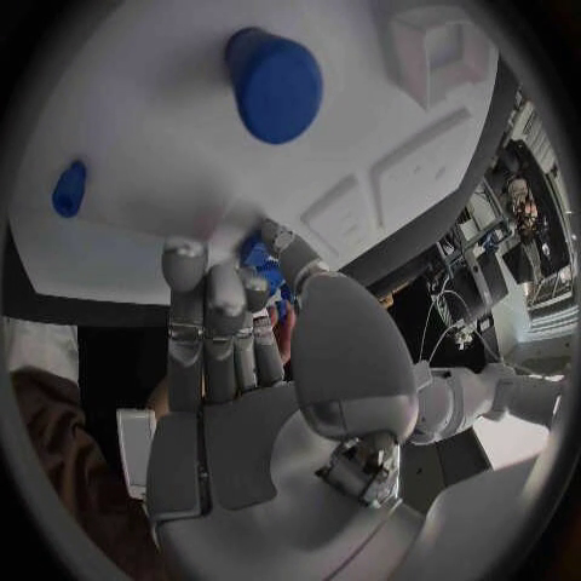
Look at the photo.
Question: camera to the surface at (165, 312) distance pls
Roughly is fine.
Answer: ~19 centimetres

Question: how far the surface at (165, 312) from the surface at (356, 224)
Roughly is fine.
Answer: ~26 centimetres

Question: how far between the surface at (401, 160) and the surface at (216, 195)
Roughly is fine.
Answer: ~14 centimetres

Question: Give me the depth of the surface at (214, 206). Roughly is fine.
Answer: ~9 centimetres

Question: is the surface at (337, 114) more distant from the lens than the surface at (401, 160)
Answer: no

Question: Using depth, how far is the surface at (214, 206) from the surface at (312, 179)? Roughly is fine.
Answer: ~7 centimetres

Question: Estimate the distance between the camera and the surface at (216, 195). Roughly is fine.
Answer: ~8 centimetres

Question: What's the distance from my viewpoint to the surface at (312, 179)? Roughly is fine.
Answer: ~10 centimetres

